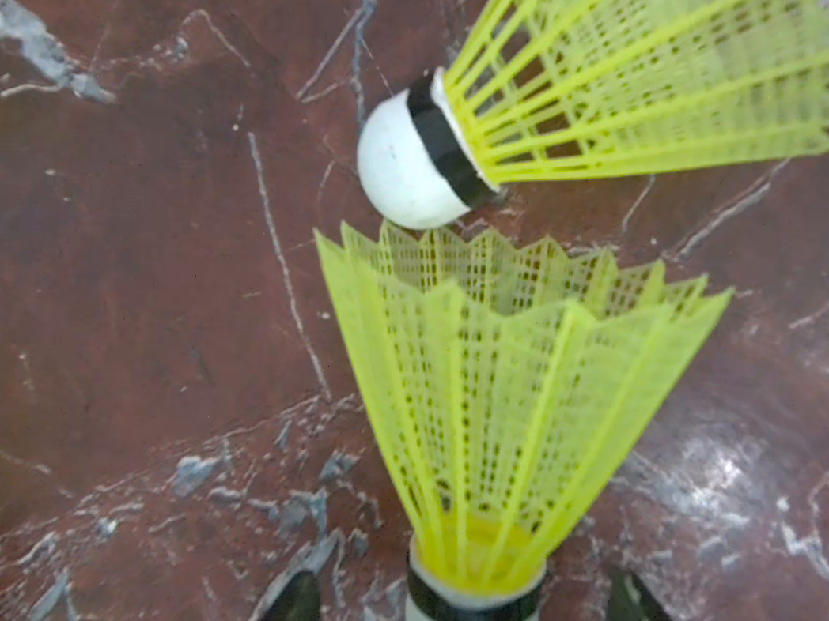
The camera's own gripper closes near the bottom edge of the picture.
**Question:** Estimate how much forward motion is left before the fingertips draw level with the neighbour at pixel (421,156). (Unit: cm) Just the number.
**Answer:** 3.6

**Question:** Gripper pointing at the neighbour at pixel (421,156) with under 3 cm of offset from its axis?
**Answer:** No.

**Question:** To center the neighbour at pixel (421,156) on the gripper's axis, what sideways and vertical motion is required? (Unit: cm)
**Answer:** left 0.8 and up 6.5

